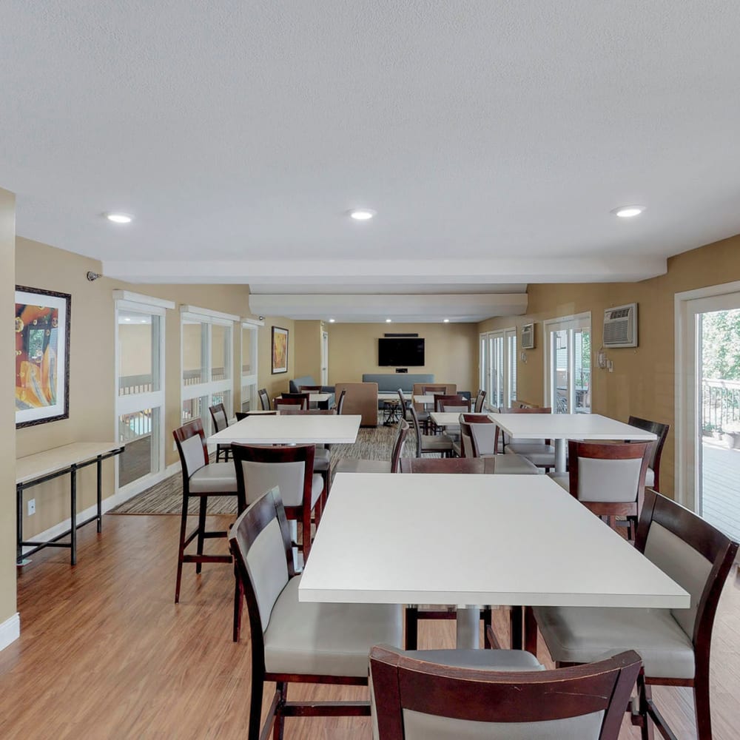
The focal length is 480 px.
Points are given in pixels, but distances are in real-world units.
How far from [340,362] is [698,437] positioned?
31.1ft

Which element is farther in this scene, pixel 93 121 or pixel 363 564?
pixel 93 121

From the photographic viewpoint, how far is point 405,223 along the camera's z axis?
9.91 ft

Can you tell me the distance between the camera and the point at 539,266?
414cm

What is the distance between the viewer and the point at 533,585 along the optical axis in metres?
1.11

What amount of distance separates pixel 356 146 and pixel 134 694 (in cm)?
239

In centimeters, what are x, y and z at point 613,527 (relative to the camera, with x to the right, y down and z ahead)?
(156, 101, 306)

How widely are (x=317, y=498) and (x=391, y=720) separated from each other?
6.52 ft

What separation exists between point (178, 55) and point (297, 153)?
0.69 meters

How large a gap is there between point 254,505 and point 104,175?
5.66 feet

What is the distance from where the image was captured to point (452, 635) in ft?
7.94

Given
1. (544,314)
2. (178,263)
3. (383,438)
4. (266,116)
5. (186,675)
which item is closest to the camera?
(266,116)

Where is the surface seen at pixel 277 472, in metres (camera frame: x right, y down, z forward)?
(-0.46, 0.51, 2.36)

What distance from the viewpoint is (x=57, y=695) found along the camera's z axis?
1.95m

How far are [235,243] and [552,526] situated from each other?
2971 mm

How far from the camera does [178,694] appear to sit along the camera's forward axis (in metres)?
1.95

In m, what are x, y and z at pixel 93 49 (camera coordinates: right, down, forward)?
(-0.76, -0.88, 1.31)

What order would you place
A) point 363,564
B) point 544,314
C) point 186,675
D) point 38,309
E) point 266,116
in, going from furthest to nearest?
point 544,314 → point 38,309 → point 186,675 → point 266,116 → point 363,564

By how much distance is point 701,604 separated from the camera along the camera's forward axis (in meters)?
1.32

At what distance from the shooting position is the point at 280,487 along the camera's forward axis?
2391 mm

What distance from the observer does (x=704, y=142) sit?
1.86 meters

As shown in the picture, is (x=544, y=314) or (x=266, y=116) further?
(x=544, y=314)
